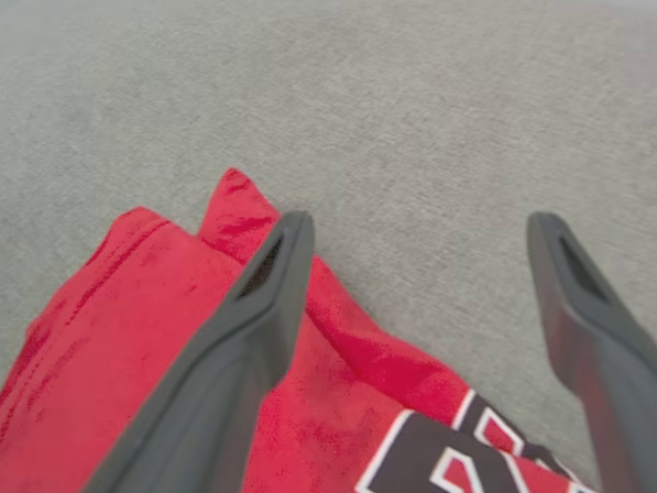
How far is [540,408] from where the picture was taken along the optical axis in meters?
0.190

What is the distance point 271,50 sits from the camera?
0.369m

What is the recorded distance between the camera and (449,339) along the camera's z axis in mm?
215

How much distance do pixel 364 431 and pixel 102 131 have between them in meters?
0.275

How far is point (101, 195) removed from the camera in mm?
325

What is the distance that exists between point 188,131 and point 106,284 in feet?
0.472

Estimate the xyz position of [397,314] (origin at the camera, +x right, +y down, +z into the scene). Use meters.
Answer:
(0.029, 0.028, 0.229)

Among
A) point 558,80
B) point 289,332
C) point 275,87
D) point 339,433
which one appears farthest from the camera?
point 275,87

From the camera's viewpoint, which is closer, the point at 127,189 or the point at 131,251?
the point at 131,251

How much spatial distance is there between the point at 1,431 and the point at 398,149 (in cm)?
20.5

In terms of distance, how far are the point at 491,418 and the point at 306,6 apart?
0.333m

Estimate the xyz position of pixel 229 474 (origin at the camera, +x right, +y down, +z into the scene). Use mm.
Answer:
(-12, 29, 73)

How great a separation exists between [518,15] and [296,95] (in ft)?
0.520

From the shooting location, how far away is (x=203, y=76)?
37.1cm

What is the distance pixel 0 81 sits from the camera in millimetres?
447

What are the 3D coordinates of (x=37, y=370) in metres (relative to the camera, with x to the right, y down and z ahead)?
(-0.104, 0.044, 0.213)

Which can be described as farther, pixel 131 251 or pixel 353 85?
pixel 353 85

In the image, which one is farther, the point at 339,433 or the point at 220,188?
the point at 220,188

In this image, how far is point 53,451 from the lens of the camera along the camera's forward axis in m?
0.202

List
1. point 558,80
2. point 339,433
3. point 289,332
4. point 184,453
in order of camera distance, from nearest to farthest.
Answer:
point 184,453 → point 289,332 → point 339,433 → point 558,80

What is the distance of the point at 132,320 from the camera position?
213 mm

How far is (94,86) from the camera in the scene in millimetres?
401

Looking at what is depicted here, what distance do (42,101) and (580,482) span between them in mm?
414
